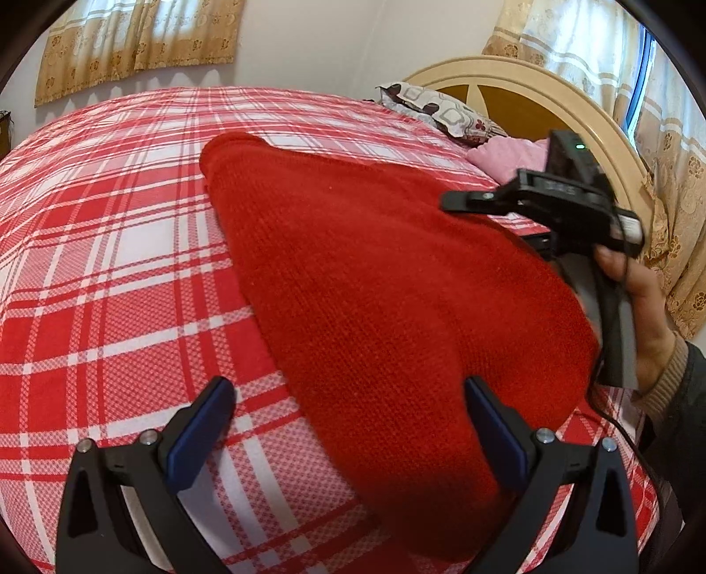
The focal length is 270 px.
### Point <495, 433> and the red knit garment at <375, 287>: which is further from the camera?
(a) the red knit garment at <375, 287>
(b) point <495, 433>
(a) the red knit garment at <375, 287>

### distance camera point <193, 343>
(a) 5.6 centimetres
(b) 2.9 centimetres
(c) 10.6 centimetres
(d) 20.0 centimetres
(c) 10.6 centimetres

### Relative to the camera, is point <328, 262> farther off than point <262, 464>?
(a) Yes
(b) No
(a) Yes

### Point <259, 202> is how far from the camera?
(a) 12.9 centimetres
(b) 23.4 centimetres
(a) 12.9 centimetres

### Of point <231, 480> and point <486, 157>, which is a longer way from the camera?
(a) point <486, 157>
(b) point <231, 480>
(a) point <486, 157>

